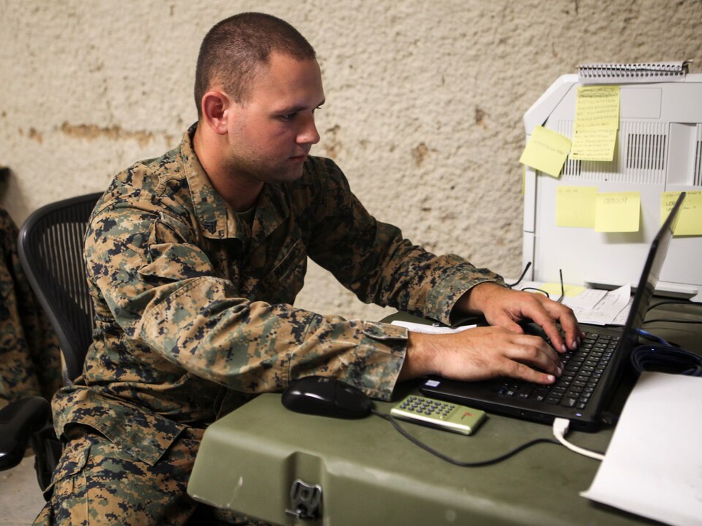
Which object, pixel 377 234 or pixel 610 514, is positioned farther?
pixel 377 234

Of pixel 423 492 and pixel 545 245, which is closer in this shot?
pixel 423 492

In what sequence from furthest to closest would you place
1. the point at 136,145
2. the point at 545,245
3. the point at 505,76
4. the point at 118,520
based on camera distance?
the point at 136,145 > the point at 505,76 > the point at 545,245 > the point at 118,520

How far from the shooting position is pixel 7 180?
2665mm

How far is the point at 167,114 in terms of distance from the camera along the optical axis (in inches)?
87.4

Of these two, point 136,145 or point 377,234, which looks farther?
point 136,145

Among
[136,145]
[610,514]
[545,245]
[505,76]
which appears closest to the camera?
[610,514]

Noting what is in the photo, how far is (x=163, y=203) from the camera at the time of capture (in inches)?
45.0

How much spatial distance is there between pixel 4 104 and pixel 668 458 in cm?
259

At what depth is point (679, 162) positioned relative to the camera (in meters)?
1.27

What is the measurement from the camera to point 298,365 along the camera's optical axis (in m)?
0.94

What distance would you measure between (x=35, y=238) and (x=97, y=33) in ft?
3.89

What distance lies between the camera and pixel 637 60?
156cm

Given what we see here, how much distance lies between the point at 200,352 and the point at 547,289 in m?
0.76

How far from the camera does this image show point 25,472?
2.11 metres

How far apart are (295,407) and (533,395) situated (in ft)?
1.00

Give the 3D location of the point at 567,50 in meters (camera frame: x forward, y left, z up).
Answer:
(1.62, -0.51, 0.50)

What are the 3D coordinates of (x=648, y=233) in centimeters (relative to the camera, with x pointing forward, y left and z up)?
(131, -57, 6)

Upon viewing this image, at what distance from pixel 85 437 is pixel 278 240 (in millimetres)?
500

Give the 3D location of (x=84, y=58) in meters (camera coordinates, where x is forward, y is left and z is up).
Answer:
(2.33, 0.90, 0.69)

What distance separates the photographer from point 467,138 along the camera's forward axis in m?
1.79

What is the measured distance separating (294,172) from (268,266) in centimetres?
22

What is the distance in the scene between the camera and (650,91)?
127 cm
